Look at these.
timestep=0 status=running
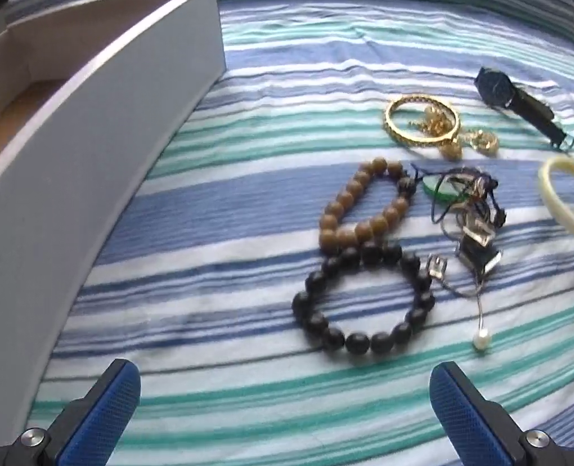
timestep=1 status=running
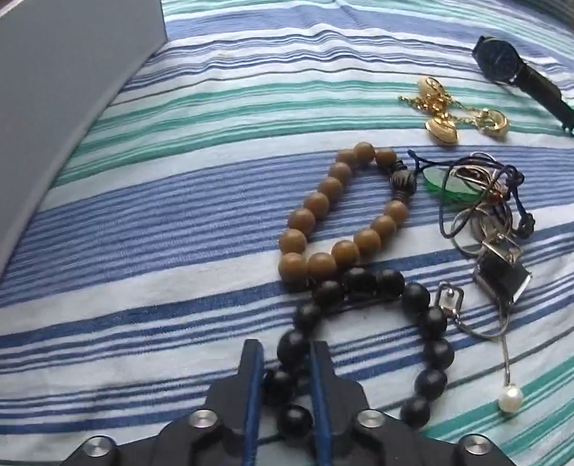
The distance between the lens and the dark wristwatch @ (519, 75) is 0.219 metres.
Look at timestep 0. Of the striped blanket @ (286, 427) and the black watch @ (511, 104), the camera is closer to the striped blanket.
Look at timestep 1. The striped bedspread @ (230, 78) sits 0.206 metres from the camera.
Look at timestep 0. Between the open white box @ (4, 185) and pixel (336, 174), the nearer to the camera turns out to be the open white box @ (4, 185).
